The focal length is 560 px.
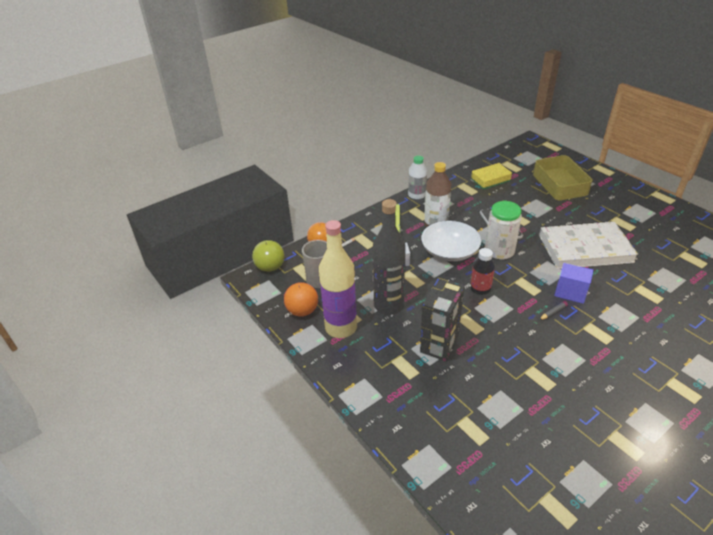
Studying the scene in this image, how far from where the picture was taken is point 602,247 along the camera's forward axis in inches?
58.32

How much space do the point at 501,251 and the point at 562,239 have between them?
0.593ft

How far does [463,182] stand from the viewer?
179.1 centimetres

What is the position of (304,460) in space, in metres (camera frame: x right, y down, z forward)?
(-0.194, 0.717, 2.085)

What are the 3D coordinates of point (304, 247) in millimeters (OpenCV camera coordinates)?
(-132, -51, 1416)

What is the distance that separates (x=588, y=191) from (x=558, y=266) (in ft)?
1.234

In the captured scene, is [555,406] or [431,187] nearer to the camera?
[555,406]

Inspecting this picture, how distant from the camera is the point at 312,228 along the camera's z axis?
1.531 m

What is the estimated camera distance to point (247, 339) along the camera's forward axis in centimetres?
255.0

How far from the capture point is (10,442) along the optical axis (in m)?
2.143

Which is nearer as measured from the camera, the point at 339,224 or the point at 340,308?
the point at 339,224

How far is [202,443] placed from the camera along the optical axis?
2.155 m

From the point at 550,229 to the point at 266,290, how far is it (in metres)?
0.791

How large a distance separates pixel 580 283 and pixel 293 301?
0.683m

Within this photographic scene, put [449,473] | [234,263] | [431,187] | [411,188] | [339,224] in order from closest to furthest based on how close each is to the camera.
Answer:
[449,473] → [339,224] → [431,187] → [411,188] → [234,263]

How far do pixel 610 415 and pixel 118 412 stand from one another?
189.4cm

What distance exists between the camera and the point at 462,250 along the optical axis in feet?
5.025

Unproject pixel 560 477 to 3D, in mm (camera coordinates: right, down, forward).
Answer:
(376, 387, 1036)

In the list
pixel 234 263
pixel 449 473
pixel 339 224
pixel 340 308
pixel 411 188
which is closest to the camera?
pixel 449 473

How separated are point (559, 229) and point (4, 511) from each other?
73.94 inches

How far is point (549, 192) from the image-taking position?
1.727 metres

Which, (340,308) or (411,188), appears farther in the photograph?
(411,188)

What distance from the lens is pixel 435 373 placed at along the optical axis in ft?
4.023
